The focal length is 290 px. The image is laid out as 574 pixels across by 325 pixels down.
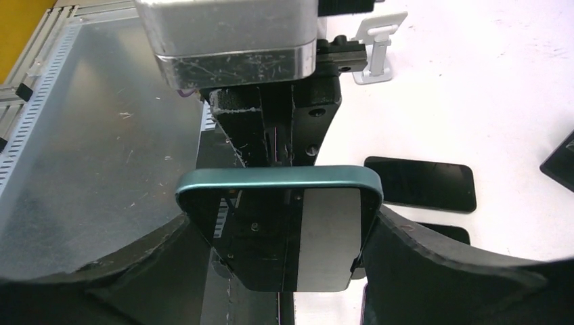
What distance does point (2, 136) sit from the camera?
0.538 metres

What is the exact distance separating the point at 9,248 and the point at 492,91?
79.6 cm

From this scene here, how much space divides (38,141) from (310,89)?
0.620m

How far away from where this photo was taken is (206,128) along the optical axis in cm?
50.0

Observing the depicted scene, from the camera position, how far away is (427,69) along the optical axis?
0.513m

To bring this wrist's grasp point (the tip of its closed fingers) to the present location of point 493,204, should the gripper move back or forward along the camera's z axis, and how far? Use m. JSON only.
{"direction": "forward", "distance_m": 0.238}

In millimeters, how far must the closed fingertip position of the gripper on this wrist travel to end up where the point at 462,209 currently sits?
334

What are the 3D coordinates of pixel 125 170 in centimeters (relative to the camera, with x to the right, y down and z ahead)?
(-26.9, 0.9, 48.3)

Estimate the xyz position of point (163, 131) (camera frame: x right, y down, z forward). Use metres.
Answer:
(-0.219, -0.060, 0.515)

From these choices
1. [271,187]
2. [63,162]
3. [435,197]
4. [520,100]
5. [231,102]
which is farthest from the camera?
[63,162]

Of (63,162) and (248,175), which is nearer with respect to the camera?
(248,175)

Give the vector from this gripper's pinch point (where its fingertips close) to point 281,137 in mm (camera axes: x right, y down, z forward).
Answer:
(-2, -33, 9)

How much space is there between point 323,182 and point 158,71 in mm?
599

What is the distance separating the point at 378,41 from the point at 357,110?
0.109 metres

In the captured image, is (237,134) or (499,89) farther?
(499,89)

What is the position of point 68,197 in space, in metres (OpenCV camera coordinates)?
(-0.356, 0.053, 0.471)

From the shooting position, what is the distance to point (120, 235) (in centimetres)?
42.7

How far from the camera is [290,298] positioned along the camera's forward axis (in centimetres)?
35.8

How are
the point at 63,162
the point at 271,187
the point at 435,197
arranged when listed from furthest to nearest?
the point at 63,162 > the point at 435,197 > the point at 271,187

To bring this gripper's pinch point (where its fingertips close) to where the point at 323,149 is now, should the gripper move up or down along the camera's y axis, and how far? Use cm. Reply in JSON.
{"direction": "up", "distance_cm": 4.2}

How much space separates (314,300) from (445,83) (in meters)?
0.526

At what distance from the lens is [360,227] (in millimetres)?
117

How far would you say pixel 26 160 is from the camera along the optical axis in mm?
514

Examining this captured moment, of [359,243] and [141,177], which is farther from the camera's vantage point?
[141,177]

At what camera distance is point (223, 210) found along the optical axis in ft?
0.365

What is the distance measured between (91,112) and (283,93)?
0.569m

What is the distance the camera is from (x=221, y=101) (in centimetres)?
12.1
